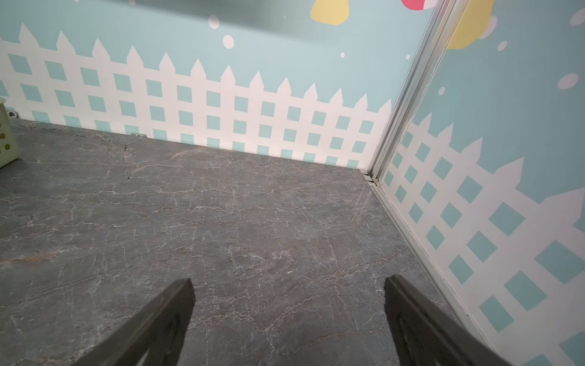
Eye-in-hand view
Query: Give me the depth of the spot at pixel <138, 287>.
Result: approximately 204mm
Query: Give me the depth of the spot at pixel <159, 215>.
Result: approximately 279mm
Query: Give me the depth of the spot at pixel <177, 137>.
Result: approximately 495mm
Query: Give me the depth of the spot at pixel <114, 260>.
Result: approximately 221mm
